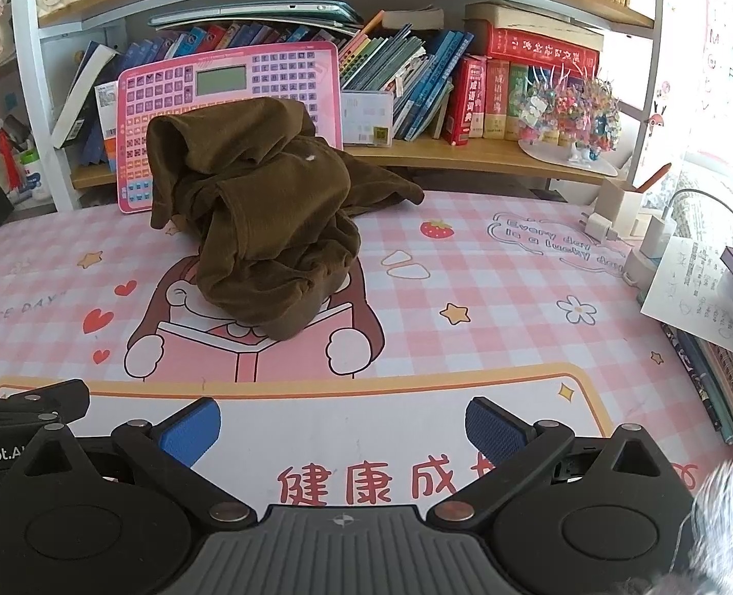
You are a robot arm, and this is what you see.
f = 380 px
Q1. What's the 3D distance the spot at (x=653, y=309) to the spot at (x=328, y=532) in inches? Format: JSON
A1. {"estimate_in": 13.7}

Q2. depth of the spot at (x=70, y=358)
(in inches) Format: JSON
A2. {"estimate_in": 9.7}

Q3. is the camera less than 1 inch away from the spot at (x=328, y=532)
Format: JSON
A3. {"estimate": false}

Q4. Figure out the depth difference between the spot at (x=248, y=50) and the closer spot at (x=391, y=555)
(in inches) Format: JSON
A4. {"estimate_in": 14.5}

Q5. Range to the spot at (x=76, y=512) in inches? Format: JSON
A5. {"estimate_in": 1.5}

